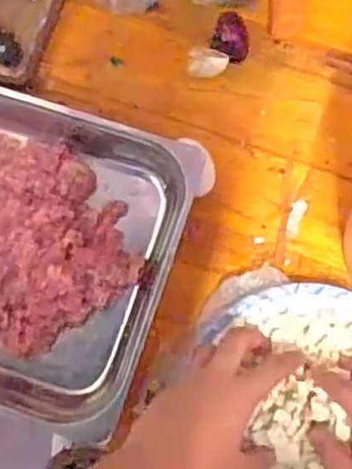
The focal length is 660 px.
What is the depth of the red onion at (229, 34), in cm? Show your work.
Endpoints: (230, 10), (230, 62)
Actual size ≈ 5.1 cm
Size in the image = 62 - 10 = 52 px
Depth = focal length * actual size / size in the image = 660 * 5.1 / 52 = 64.7 cm
